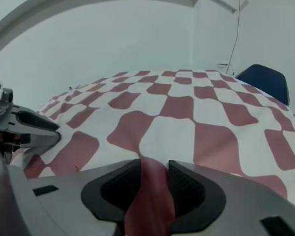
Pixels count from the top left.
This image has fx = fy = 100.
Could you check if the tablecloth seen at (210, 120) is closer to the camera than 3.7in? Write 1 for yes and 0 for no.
0
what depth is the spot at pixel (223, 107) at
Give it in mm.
Roughly 173mm
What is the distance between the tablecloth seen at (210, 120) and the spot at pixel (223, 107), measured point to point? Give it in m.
Roughly 0.062m
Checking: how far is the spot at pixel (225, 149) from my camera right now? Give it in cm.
Roughly 10.6cm
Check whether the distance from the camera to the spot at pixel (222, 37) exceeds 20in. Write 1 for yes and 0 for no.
1
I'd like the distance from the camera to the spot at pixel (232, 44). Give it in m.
Roughly 0.745m
